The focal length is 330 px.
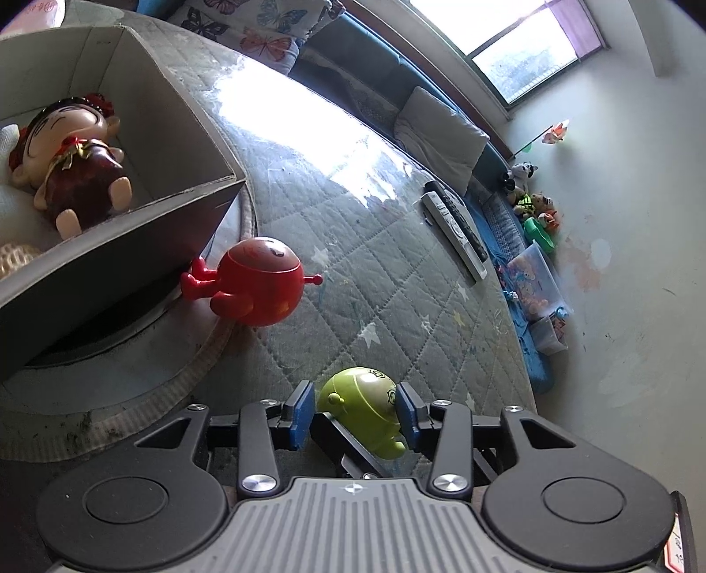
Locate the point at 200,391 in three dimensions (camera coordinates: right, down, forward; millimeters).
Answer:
(-78, 41, 149)

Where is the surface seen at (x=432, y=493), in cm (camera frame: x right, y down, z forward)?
(1.6, 3.9, 6.1)

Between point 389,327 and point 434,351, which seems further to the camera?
point 434,351

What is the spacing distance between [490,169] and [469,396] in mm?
2094

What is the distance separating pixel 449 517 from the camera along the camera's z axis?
5.1 centimetres

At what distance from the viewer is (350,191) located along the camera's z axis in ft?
1.10

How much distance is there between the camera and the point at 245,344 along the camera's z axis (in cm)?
18.0

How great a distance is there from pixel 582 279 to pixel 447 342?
187.1 cm

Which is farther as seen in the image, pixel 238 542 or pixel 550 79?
pixel 550 79

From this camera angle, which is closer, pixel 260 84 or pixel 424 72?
pixel 260 84

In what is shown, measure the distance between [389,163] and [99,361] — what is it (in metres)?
0.45

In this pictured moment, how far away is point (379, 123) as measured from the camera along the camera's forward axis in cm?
156.2

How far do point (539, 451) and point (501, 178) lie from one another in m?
2.38

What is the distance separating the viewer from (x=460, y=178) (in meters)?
1.75

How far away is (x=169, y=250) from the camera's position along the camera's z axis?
0.445ft

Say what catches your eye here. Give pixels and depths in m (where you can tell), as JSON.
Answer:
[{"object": "grey cardboard box", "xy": [132, 229], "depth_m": 0.092}, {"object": "grey quilted star-patterned bench cover", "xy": [374, 263], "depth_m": 0.305}, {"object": "round pale mat", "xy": [132, 375], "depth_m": 0.129}, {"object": "dark red dress", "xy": [71, 162]}]

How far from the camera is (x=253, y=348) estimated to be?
0.18m

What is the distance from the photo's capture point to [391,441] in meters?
0.15
